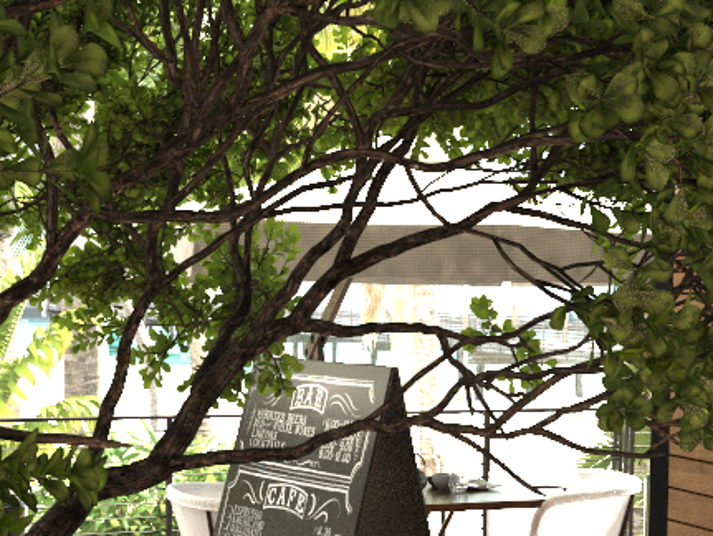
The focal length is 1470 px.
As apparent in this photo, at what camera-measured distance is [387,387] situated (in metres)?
4.45

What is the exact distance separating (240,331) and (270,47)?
1.85ft

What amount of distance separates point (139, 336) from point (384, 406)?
2834cm

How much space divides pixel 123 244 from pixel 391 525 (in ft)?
6.27

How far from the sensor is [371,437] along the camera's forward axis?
4.43 metres

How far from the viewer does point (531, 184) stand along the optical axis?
2.12 metres

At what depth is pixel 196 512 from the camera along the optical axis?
5.92m

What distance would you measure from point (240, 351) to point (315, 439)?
17 cm

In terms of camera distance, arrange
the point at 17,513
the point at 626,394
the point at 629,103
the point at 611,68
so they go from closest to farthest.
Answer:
the point at 629,103
the point at 17,513
the point at 611,68
the point at 626,394

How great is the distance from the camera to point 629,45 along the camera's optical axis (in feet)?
3.65

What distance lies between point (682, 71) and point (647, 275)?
0.16 m

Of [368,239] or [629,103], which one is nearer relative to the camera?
[629,103]

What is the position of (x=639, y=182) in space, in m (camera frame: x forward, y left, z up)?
(1.08, -0.21, 0.06)

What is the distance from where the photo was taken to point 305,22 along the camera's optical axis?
1.91 meters

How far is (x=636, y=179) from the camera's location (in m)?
1.06

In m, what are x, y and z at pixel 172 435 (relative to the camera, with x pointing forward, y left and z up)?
(1.99, 0.25, -0.23)

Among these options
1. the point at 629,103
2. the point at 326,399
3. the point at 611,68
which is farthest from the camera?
the point at 326,399

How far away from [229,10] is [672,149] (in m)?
0.62

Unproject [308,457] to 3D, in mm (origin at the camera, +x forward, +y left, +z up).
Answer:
(4661, 153, -605)

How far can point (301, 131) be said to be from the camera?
317 cm

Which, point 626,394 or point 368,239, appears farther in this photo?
point 368,239

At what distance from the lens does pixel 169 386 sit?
202 feet
